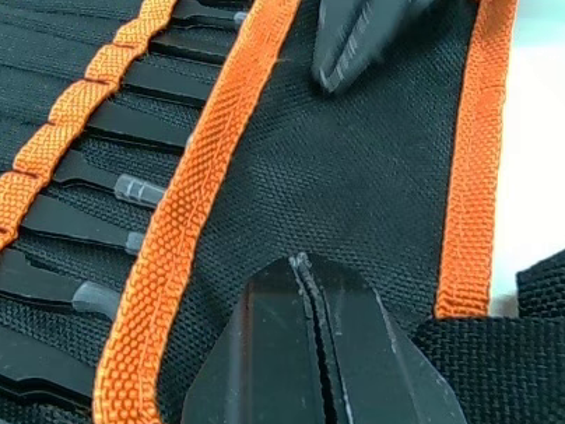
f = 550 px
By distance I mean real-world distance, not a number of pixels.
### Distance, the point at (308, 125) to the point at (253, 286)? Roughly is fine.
6 cm

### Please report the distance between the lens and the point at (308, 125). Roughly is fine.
13 cm

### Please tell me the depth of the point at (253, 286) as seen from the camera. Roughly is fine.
8 cm

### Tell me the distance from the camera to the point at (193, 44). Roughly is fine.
15 cm

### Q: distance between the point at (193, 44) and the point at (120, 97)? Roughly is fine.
3 cm

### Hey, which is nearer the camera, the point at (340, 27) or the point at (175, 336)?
the point at (175, 336)

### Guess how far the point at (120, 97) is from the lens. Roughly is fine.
14 cm

